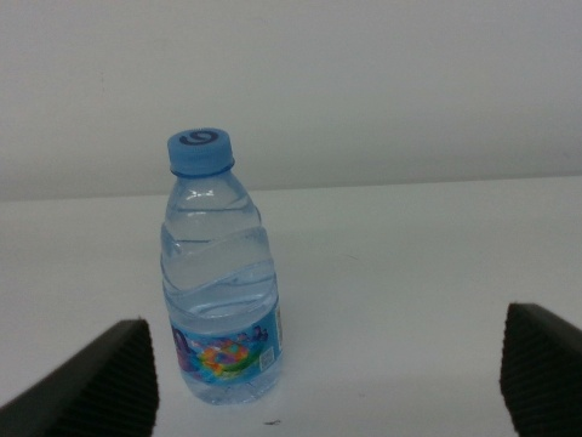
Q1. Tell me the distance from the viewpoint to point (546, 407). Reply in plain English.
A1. Depth: 0.094 m.

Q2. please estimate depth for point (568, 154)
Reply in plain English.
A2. The camera is 0.631 m from point (568, 154).

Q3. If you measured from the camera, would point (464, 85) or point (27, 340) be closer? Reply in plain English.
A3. Pretty sure it's point (27, 340).

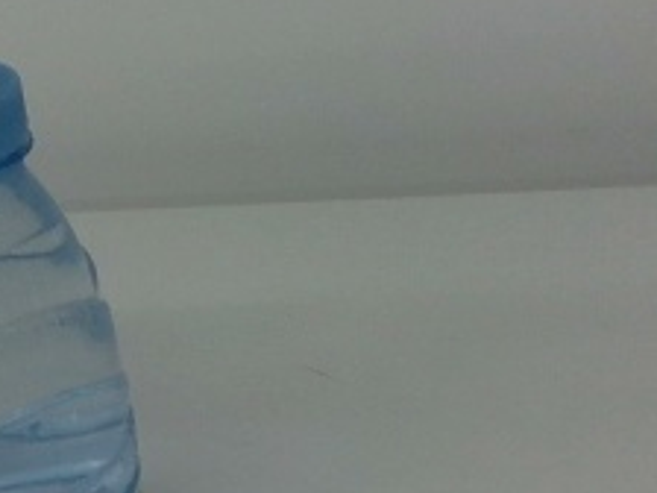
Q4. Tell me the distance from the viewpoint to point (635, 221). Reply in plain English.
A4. Depth: 0.578 m.

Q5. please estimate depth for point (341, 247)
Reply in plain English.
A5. The camera is 0.557 m from point (341, 247).

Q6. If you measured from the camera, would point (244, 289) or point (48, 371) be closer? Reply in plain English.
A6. Pretty sure it's point (48, 371).

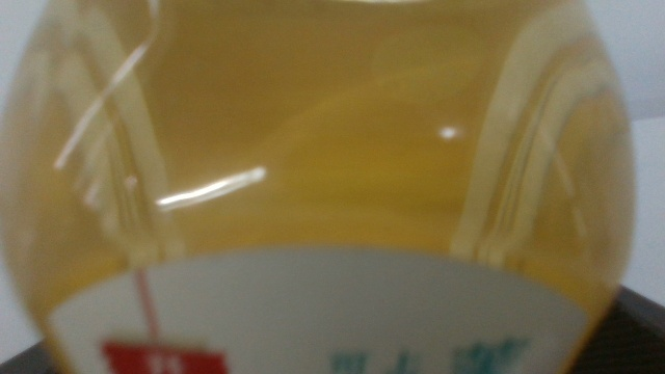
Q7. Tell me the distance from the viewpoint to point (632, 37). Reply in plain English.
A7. Depth: 0.305 m.

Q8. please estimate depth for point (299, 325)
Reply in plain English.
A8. The camera is 0.057 m from point (299, 325).

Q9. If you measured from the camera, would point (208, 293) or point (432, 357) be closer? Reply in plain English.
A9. Pretty sure it's point (432, 357).

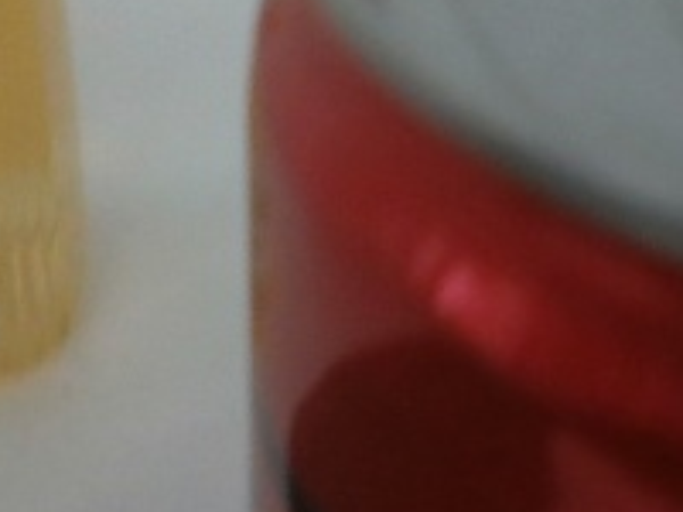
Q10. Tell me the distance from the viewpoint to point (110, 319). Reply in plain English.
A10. Depth: 0.262 m.

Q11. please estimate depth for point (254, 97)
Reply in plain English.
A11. The camera is 0.308 m from point (254, 97).

